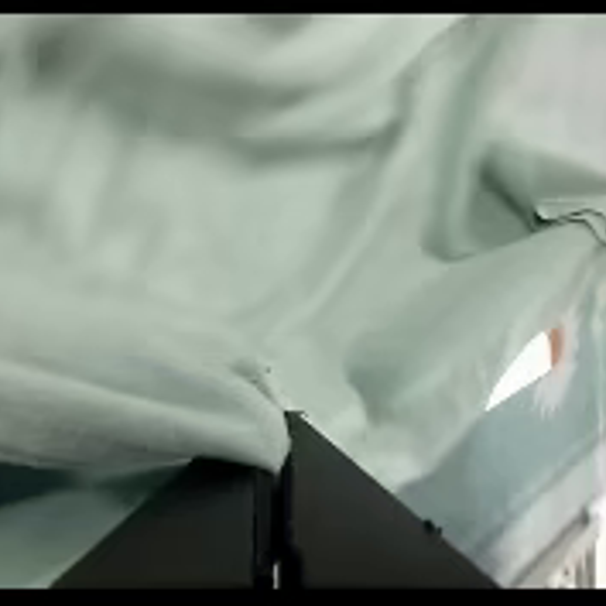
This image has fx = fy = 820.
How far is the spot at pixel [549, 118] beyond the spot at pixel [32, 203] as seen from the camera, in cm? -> 35.4 centimetres
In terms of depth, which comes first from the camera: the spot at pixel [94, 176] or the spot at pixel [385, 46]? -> the spot at pixel [94, 176]
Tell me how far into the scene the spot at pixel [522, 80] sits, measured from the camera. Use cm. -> 61.1 centimetres
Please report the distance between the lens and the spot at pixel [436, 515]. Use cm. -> 59.3 centimetres
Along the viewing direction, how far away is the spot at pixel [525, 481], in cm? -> 71.2 centimetres
